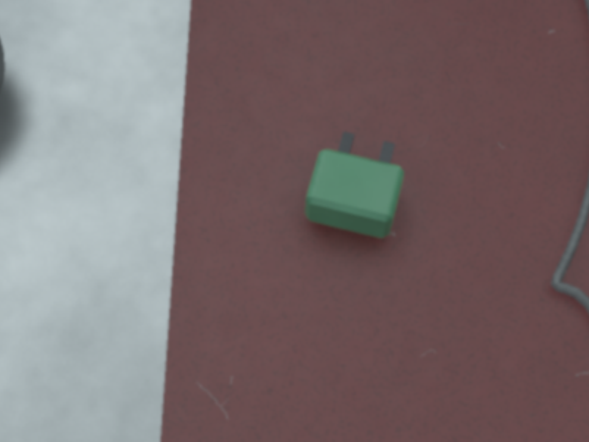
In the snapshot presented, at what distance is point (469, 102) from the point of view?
0.64 m

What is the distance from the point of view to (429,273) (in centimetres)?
59.2

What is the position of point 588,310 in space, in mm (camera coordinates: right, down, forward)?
(149, 46, 581)

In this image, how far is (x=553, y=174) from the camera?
618 mm

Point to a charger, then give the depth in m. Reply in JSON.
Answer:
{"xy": [354, 190], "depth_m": 0.584}

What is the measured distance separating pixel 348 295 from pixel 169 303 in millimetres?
91

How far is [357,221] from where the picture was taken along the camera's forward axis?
1.925 feet

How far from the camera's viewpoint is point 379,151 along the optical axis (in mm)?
623

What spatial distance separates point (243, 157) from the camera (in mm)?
620

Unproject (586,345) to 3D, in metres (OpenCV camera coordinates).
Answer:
(0.147, 0.063, 0.576)

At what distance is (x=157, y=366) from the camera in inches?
22.36

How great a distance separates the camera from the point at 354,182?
58.6 centimetres
